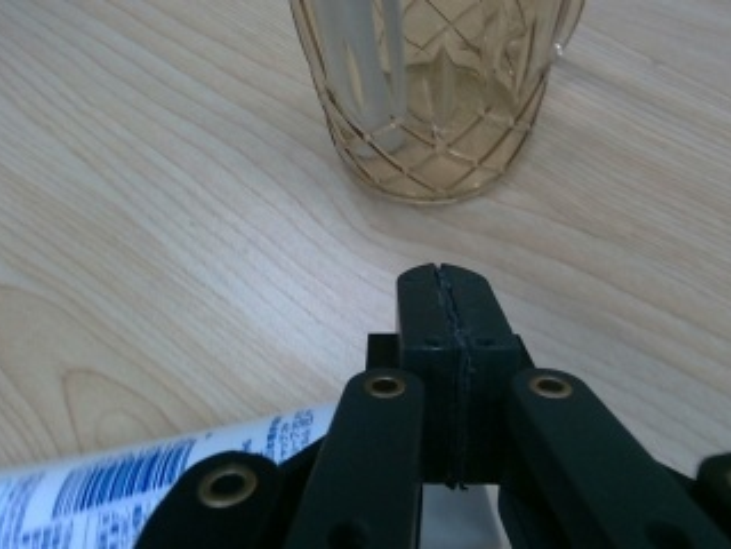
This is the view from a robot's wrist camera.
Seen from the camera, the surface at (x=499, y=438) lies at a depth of 0.077m.
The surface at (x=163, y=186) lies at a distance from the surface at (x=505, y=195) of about 0.121m.
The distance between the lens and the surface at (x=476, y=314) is 0.088m.
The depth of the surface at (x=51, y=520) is 0.125m.
